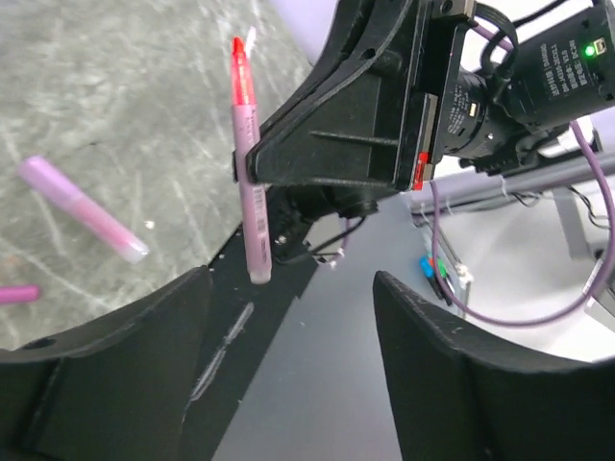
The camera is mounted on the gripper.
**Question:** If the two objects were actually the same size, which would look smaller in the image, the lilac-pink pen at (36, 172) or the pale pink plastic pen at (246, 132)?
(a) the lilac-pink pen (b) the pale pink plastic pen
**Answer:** a

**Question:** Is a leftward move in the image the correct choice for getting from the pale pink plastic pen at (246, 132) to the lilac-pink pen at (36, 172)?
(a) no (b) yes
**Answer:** b

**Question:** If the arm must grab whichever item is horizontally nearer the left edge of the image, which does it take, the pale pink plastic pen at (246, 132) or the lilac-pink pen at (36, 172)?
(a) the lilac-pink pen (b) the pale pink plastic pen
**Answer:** a

